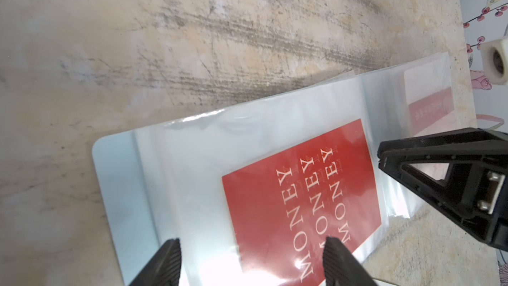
Which way is the red photo card at (304, 196) from the fingertips, left or right, and how far in millimetres? -> 33 mm to the right
fingertips to the red photo card at (304, 196), forward component along the tool axis only in millimetres? -> about 57 mm
